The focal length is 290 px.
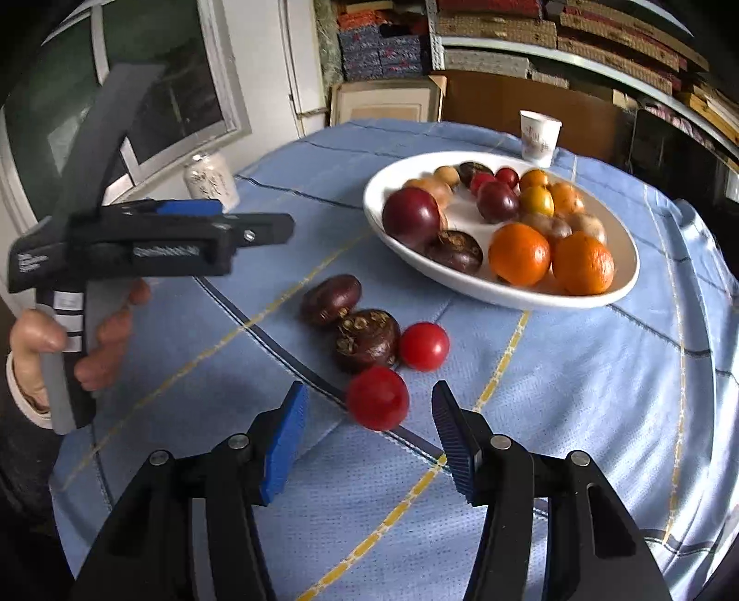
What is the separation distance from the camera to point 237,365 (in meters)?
0.17

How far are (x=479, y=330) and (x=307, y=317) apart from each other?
0.11 metres

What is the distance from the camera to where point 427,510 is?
0.356 ft

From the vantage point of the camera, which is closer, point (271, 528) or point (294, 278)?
point (271, 528)

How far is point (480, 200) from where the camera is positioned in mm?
226

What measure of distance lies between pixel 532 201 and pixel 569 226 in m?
0.04

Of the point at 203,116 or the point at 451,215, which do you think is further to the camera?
the point at 203,116

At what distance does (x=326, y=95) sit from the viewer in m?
1.27

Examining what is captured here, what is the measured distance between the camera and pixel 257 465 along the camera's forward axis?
6.8 cm

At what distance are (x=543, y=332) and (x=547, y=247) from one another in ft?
0.18

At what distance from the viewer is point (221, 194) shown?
31.4 cm

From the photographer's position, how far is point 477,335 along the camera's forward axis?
0.17m

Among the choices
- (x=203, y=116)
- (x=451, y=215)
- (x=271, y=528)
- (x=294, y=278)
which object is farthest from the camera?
(x=203, y=116)

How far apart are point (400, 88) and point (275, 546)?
1.55m

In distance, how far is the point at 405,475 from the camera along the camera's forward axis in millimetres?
123

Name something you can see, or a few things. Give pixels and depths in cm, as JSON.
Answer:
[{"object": "white plate", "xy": [614, 289], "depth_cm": 13.9}]

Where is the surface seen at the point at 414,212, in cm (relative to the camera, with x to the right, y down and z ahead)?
(2.6, -6.3, 16.6)

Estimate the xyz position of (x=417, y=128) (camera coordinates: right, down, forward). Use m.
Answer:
(0.099, -0.406, 0.518)
